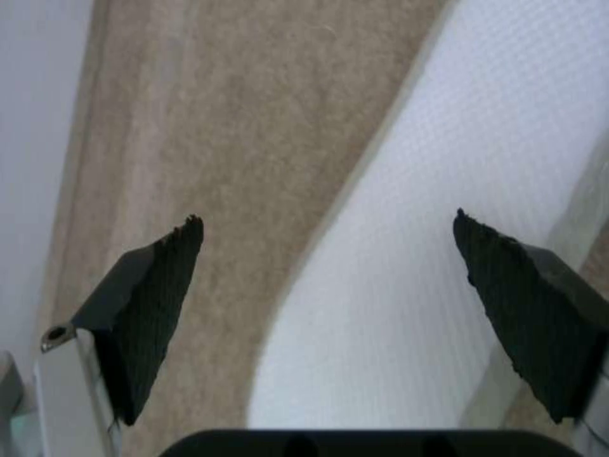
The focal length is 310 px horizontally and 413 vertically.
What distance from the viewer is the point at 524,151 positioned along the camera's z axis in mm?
139

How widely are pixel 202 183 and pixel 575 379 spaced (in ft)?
0.892

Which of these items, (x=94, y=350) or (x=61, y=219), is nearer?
(x=94, y=350)

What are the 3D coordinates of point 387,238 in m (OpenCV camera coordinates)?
(0.046, 0.004, 0.173)

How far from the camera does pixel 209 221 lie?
0.893ft

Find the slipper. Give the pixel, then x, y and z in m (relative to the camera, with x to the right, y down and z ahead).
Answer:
(406, 254), at (0.054, 0.010, 0.166)

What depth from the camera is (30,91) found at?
0.389m

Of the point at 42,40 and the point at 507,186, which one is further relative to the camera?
the point at 42,40

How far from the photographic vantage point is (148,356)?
0.085m

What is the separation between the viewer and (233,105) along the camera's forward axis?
27.2 cm

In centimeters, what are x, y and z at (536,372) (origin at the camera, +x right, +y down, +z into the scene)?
(6.4, 3.0, 8.5)

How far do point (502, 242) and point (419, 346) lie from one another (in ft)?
0.232

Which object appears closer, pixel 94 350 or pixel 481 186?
pixel 94 350

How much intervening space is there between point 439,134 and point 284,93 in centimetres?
12.0

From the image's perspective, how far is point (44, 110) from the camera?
0.401m

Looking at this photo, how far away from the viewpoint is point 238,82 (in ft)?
0.892

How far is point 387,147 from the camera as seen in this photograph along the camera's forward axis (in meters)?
0.180
